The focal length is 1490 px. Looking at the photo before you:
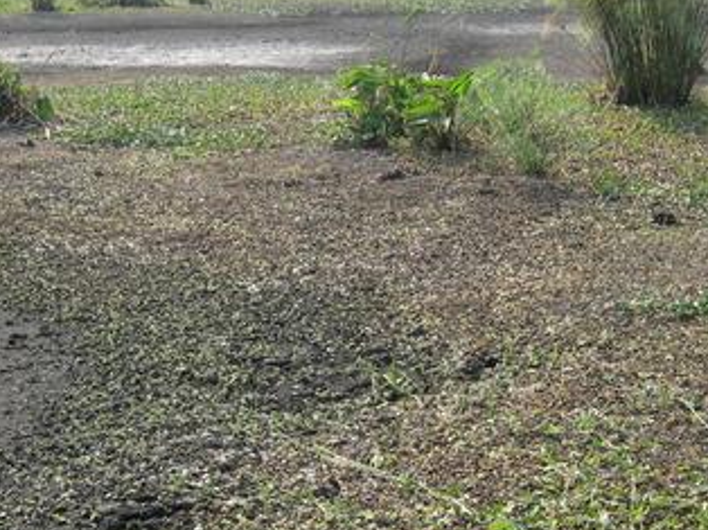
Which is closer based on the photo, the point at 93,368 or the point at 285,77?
the point at 93,368

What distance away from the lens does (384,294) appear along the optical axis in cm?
701

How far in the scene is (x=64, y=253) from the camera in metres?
7.81

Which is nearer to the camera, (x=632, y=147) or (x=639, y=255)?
(x=639, y=255)

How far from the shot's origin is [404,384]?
5729 millimetres

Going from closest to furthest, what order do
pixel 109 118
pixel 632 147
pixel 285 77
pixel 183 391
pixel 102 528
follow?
pixel 102 528 < pixel 183 391 < pixel 632 147 < pixel 109 118 < pixel 285 77

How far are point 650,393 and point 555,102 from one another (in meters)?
5.00

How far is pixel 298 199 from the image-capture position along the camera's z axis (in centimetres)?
910

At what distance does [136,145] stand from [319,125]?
151 cm

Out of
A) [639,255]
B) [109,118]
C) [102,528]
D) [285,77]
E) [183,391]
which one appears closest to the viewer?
[102,528]

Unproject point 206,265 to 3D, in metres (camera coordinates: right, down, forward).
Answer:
(-0.76, 0.00, 7.59)

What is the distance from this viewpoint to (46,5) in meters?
26.3

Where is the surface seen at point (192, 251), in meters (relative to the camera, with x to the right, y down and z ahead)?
(-0.86, -0.07, 7.88)

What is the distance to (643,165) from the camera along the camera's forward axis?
9.84 m

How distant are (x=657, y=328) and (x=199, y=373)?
1.95m

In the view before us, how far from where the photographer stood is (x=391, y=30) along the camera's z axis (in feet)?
73.0

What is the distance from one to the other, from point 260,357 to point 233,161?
4.55m

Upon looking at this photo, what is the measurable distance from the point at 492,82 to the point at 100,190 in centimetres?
284

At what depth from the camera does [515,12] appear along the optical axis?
85.5 ft

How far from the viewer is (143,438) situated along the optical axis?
5184mm

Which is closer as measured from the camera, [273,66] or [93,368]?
[93,368]

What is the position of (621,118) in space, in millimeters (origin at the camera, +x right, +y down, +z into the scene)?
(2048, -1123, 11593)

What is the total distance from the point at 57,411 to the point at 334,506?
4.46 ft
